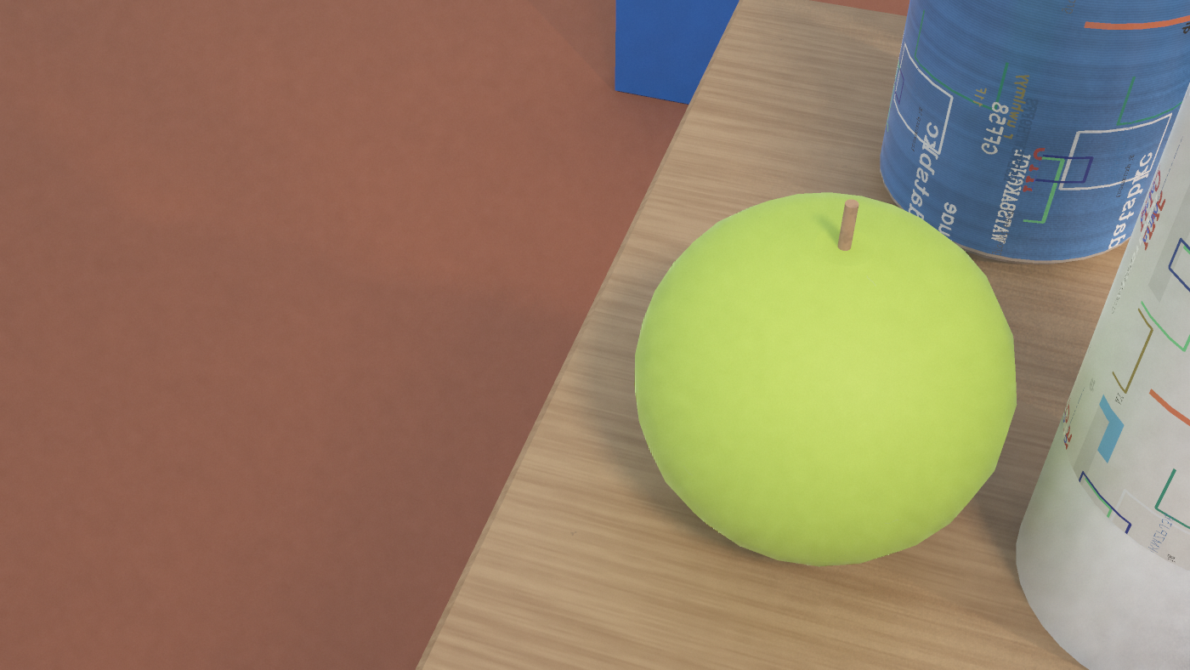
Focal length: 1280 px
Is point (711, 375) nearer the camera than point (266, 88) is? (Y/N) Y
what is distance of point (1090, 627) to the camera 24.8 cm
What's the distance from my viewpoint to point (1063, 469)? 24.4 cm
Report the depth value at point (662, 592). 26.8 cm
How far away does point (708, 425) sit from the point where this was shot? 23.6 cm
